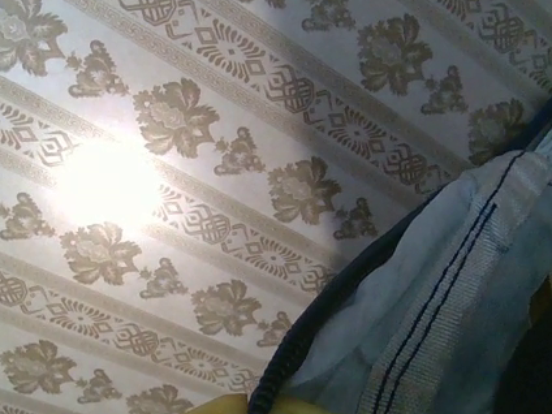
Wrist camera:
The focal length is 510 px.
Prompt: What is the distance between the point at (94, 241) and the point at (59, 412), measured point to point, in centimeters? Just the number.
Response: 20.1

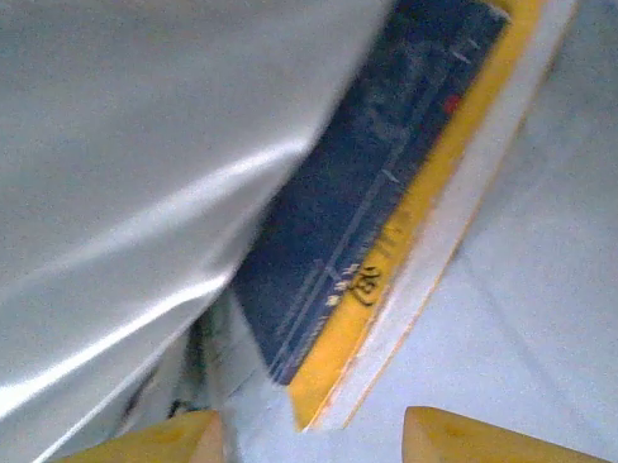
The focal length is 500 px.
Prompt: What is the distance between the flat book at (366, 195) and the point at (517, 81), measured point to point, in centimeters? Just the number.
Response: 7.0

